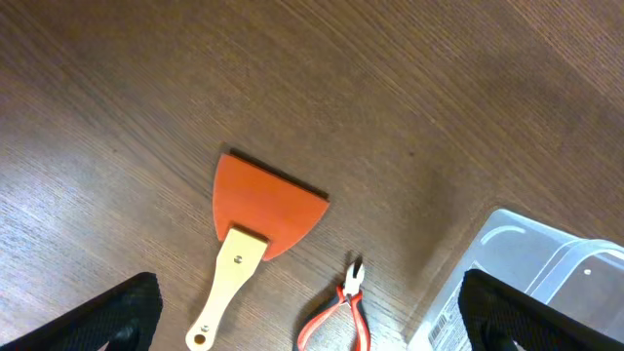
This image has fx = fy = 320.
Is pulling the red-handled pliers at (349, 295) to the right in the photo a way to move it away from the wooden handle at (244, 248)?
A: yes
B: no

A

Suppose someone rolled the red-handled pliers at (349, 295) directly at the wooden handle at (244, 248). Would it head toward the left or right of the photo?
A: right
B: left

B

